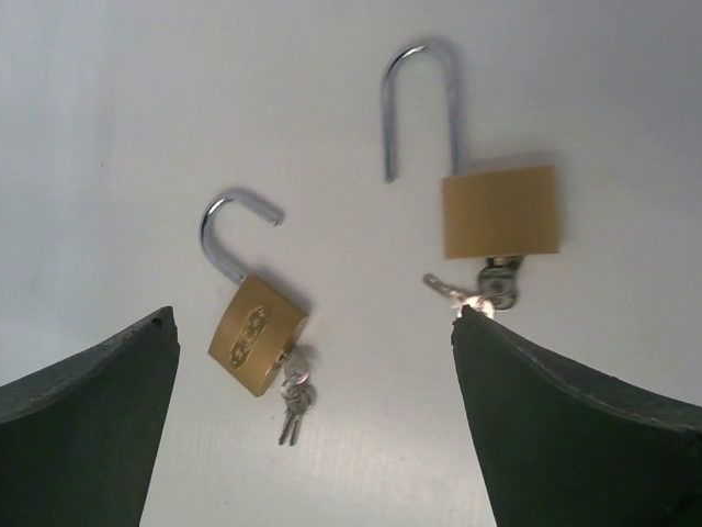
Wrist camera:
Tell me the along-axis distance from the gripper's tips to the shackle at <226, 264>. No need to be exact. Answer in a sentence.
Counting only the direction the gripper points, the shackle at <226, 264> is ahead of the jaw tips by 14 cm.
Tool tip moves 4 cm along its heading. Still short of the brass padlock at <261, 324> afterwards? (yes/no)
yes
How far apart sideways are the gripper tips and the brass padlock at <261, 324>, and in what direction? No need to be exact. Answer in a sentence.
The TCP must translate sideways to align with the brass padlock at <261, 324>, by 4 cm left.
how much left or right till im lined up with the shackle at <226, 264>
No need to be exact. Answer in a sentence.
The arm's lateral step to align the jaws with the shackle at <226, 264> is 7 cm left.
